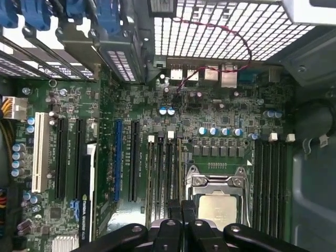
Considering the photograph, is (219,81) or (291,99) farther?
(291,99)

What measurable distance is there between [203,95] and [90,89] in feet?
0.429

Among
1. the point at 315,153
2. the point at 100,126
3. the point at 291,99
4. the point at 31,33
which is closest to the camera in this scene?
the point at 31,33

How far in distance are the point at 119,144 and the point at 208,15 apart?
0.156 m

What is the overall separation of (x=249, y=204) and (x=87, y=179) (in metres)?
0.183

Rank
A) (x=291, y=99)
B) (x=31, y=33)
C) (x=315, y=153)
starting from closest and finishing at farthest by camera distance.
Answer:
(x=31, y=33) → (x=315, y=153) → (x=291, y=99)

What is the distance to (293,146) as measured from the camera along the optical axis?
0.801 feet

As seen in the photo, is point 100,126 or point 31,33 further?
point 100,126

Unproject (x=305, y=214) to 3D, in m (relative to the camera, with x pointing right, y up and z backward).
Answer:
(0.152, -0.094, -0.225)

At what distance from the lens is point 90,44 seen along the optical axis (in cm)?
13.2

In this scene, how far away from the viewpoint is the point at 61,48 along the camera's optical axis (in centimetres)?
14.9

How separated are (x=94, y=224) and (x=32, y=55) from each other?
143 mm

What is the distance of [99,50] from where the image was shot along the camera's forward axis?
14.3cm

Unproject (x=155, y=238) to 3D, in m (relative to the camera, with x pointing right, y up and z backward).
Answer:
(-0.005, -0.052, -0.099)

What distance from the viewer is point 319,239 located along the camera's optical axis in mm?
205

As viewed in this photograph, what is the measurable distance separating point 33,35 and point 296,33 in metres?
0.179

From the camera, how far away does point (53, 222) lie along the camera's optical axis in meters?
0.232

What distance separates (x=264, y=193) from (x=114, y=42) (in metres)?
0.225

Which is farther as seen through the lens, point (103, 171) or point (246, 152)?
point (246, 152)

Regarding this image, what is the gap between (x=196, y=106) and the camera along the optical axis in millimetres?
235

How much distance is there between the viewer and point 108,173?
0.643 ft

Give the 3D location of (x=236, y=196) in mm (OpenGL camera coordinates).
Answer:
(80, -77, -238)

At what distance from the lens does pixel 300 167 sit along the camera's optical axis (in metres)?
0.240
